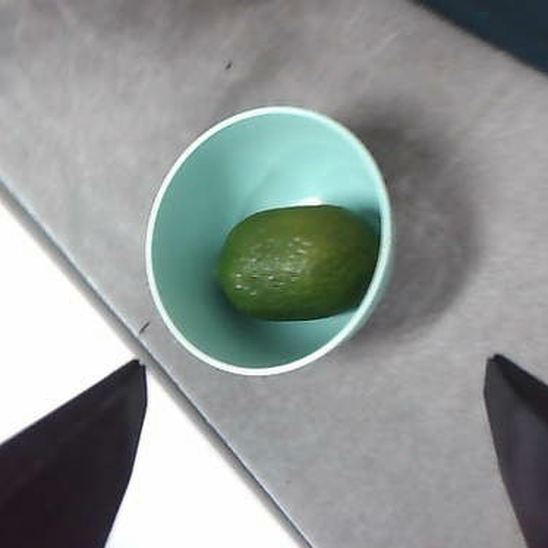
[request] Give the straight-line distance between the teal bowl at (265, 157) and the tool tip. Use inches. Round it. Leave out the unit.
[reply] 8
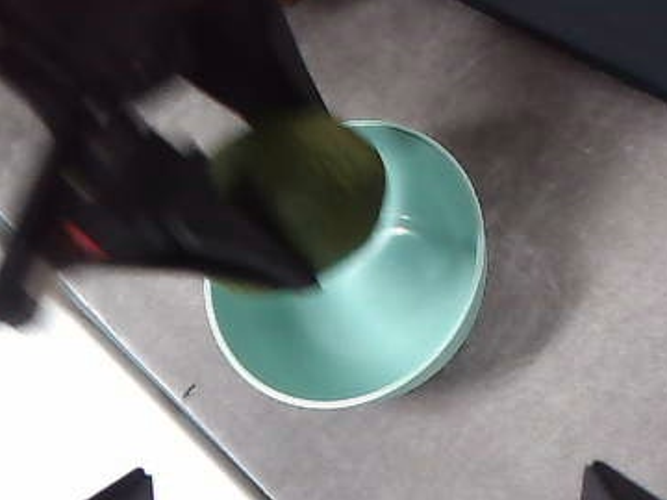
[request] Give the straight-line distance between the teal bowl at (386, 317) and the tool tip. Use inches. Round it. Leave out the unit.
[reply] 10
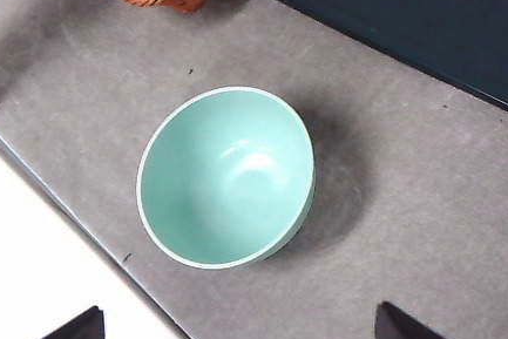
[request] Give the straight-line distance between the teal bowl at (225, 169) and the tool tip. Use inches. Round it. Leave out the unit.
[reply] 10
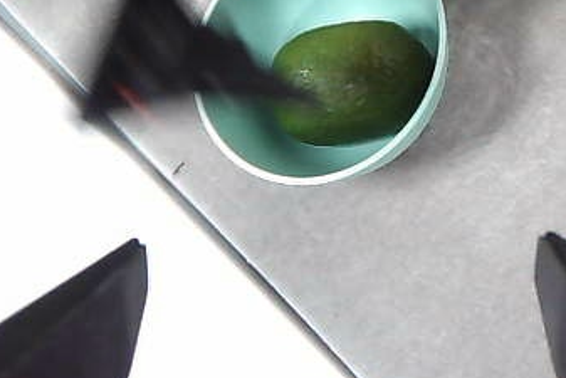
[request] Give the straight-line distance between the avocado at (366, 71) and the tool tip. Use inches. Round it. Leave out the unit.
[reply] 8
